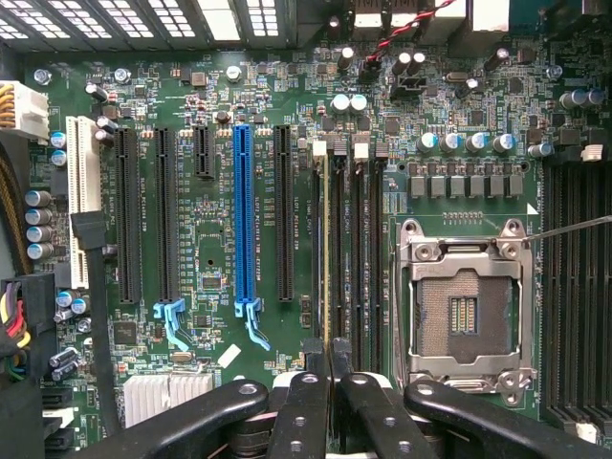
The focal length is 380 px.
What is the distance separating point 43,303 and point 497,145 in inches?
9.84

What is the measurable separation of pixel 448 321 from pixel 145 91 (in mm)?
204

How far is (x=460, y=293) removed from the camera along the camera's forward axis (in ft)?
0.662

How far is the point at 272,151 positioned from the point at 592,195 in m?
0.175

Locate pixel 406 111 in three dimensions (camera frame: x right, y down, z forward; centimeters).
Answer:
(5.5, -6.6, 20.1)

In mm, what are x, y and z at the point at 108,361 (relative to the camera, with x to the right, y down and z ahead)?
(-106, 69, 201)

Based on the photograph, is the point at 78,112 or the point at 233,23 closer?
the point at 233,23

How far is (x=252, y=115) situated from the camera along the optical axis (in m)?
0.200

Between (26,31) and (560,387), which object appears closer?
(26,31)

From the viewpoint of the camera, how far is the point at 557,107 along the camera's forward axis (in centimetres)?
20.2

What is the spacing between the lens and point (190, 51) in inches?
7.83

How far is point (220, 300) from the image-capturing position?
20.3 cm

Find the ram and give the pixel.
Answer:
[327, 259]

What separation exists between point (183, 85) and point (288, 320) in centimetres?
13.8

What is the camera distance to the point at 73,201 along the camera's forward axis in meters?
0.186

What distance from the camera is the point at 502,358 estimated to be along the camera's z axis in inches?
7.97

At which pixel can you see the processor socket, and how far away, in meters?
(464, 311), 0.202 meters

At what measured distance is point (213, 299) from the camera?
20.3 cm
